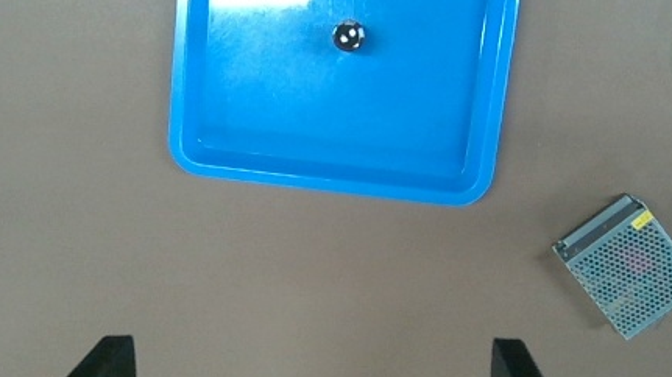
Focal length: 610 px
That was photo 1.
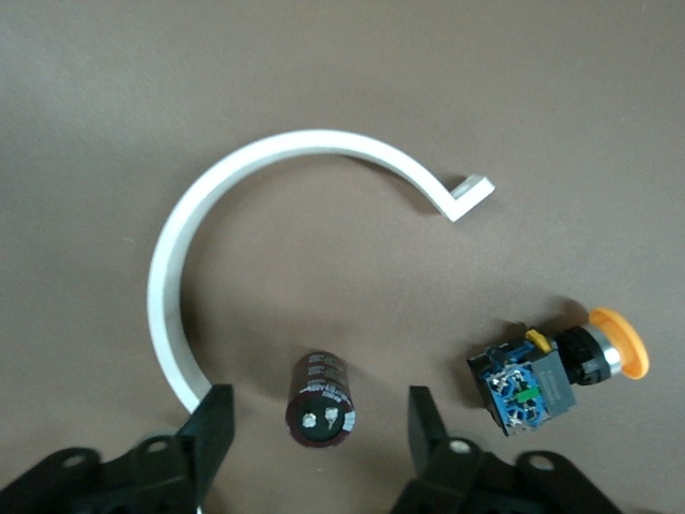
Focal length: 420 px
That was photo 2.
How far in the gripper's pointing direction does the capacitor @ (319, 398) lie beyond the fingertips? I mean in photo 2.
1.1 cm
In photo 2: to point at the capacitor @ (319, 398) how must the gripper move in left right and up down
left by 0.1 cm, up by 0.3 cm
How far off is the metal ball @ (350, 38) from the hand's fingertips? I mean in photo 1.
44.9 cm
